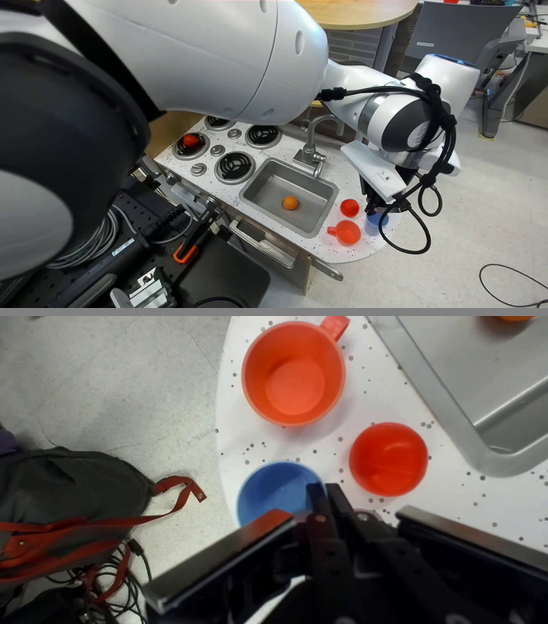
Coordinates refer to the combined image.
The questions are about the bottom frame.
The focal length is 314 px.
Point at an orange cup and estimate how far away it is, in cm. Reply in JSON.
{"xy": [296, 380], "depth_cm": 20.5}
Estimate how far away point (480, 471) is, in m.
0.199
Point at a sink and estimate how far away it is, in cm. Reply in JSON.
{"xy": [426, 380], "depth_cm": 19.6}
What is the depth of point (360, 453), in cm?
19.1
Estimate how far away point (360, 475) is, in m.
0.189
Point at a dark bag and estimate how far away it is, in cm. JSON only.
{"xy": [72, 487], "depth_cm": 60.5}
